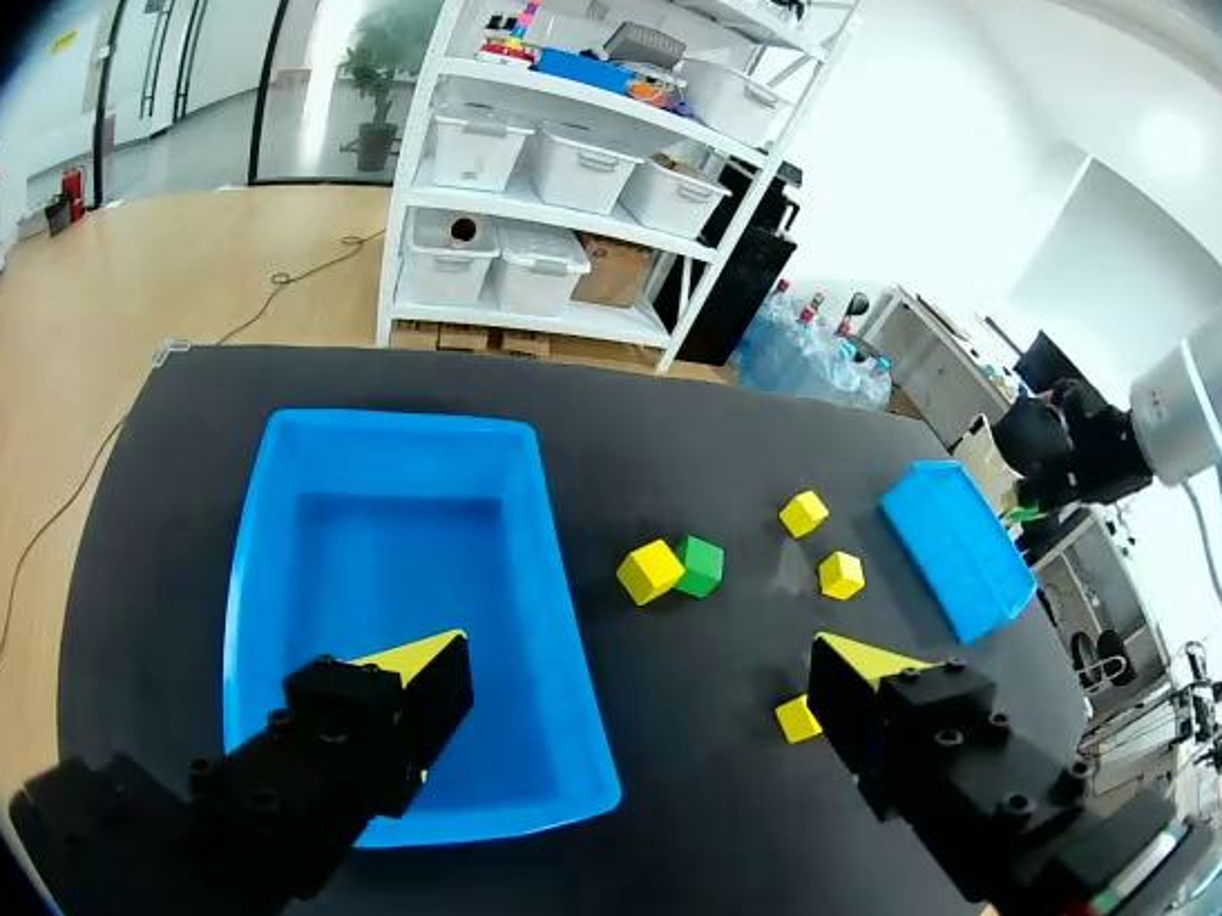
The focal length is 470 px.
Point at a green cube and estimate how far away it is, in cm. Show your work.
Pixel: (702, 559)
Opposite edges: (698, 597), (701, 542)
Size in the image = sqrt((701 - 698)^2 + (597 - 542)^2) = 55 px
Real size: about 4.2 cm
Distance = focal length * real size / size in the image = 470 * 4.2 / 55 = 35.9 cm
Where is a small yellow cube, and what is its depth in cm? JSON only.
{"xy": [843, 575], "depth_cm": 38.2}
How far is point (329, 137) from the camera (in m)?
1.77
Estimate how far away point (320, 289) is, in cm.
138.2
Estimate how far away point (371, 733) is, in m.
0.06
